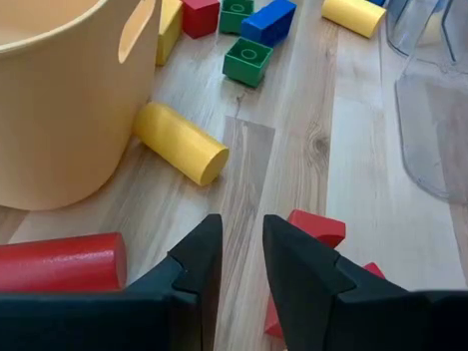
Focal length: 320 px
1. Ranking the objects by how close they appear to the image's bottom edge, closest first, does the red cylinder at (49,263) rank above the yellow cylinder at (181,143)?
Yes
2. Listing the red cylinder at (49,263) and the yellow cylinder at (181,143) by position from left to right, someone accidentally reversed the order. Which ended up first, the red cylinder at (49,263) or the yellow cylinder at (181,143)?
The yellow cylinder
3. Horizontally in the camera view, the space between the red cylinder at (49,263) and the yellow cylinder at (181,143) lies on which side of the yellow cylinder at (181,143), right or left?
Left
4. Measuring in pixels up from the bottom edge of the photo, is the red cylinder at (49,263) at a greater height than the yellow cylinder at (181,143)?
No
